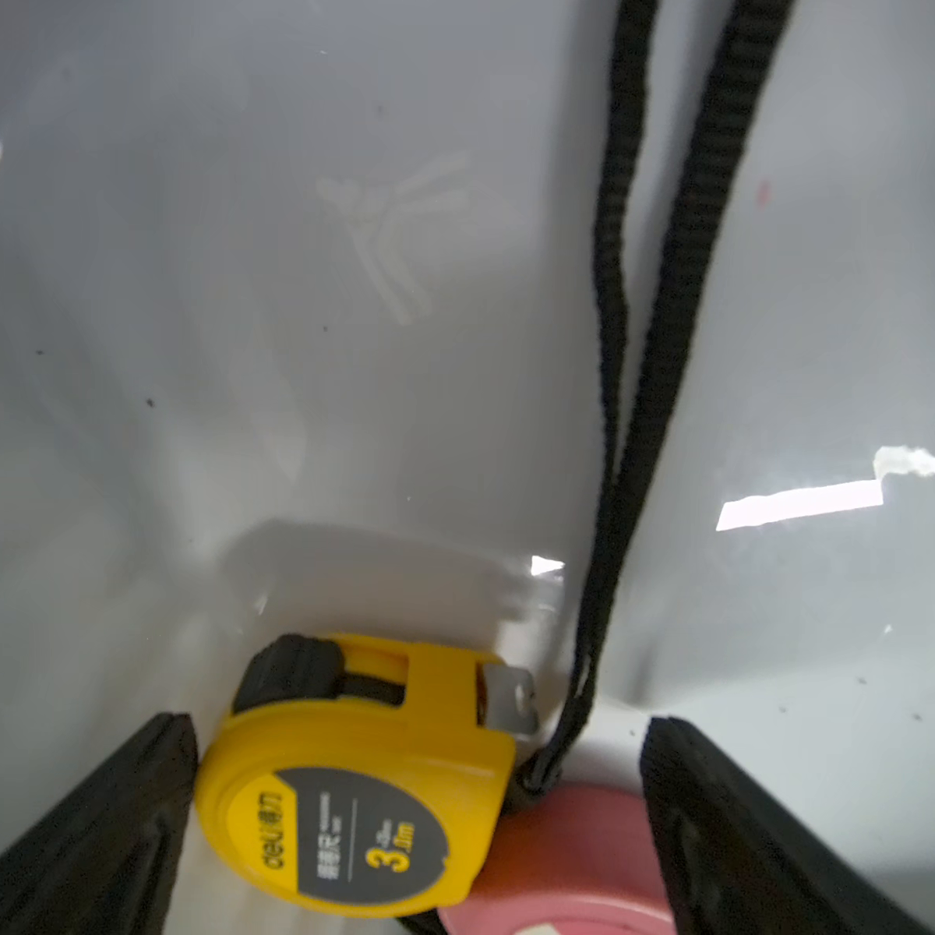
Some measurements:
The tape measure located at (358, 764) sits 17 millimeters from the gripper's fingertips.
